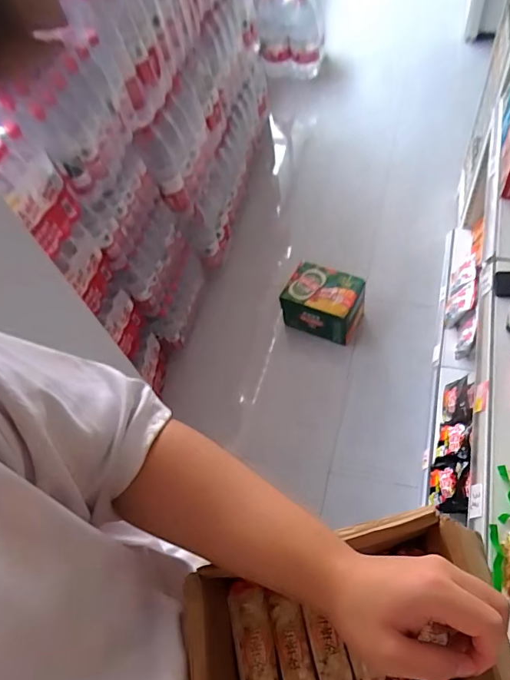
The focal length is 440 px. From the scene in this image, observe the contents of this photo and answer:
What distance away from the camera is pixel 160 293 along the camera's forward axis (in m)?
1.65

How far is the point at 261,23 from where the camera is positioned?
8.424 feet

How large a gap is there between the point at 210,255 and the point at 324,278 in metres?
0.51

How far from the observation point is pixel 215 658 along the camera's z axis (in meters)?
0.39

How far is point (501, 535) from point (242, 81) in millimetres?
1974

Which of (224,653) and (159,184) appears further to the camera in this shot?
(159,184)

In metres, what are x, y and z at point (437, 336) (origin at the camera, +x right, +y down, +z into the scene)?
(0.700, 0.003, 1.596)

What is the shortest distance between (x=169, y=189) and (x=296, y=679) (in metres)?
1.52

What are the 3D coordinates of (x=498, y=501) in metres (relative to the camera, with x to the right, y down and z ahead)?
(0.474, 0.312, 0.731)

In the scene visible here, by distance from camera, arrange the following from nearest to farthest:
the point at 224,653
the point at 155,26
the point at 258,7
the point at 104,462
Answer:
the point at 104,462
the point at 224,653
the point at 155,26
the point at 258,7

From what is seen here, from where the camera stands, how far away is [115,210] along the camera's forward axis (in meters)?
1.46

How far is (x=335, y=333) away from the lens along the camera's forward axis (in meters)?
1.71

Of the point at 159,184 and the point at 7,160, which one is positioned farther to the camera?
the point at 159,184

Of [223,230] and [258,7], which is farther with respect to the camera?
[258,7]

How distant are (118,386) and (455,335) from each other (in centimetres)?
135.9

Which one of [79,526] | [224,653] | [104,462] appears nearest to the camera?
[79,526]

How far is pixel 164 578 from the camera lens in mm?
401

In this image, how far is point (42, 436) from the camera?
0.30 meters

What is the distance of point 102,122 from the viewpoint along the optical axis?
1.34m

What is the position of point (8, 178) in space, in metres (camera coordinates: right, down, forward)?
(-0.479, -0.296, 1.129)

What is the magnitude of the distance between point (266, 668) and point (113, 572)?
7.36 inches

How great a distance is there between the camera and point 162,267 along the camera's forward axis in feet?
5.44

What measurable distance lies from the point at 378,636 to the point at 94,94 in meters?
1.37
